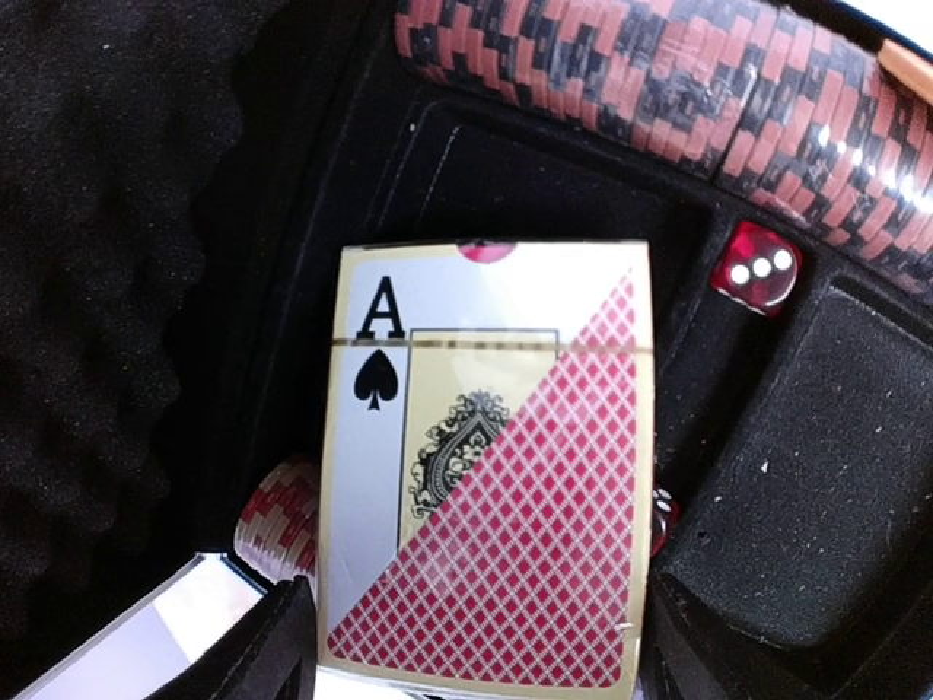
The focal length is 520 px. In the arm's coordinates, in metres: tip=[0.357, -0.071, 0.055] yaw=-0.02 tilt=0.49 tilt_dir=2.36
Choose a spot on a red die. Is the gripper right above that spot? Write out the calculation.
Red die: pixel (755, 273)
Going straight down, the gripper lands at: (474, 605)
Gap right in the image: about 0.052 m
Gap up in the image: about 0.064 m
Image right, in the arm's axes = (cos(yaw), sin(yaw)) = (cos(-0.02), sin(-0.02)) = (1.000, -0.020)
Image up, in the arm's axes = (-sin(yaw), cos(yaw)) = (0.020, 1.000)
Move = gap right * image right + gap up * image up = 0.052 * (1.000, -0.020) + 0.064 * (0.020, 1.000) = (0.053, 0.063) m
New position = tip + move = (0.357, -0.071) + (0.053, 0.063) = (0.410, -0.008) m
Distance to move = sqrt(0.053^2 + 0.063^2) = 0.082 m
Lined up (within 0.02 m)? 0.082 >= 0.02, so no
